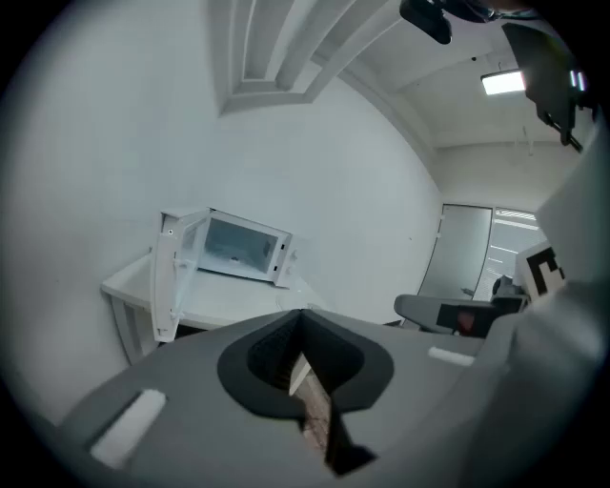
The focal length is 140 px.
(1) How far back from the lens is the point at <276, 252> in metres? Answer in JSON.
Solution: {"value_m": 0.62}
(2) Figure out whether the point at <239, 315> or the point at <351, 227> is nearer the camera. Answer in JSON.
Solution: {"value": "point at <239, 315>"}
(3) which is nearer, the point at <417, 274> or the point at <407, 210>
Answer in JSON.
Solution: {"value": "point at <407, 210>"}
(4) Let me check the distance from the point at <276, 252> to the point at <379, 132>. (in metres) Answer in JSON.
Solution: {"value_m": 1.57}
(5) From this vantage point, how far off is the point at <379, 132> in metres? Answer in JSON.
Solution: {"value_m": 1.16}
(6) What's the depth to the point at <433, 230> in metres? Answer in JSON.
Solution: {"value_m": 2.12}
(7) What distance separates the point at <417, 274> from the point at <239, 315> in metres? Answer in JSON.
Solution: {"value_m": 2.89}
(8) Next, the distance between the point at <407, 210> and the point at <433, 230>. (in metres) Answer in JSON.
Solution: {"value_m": 1.19}
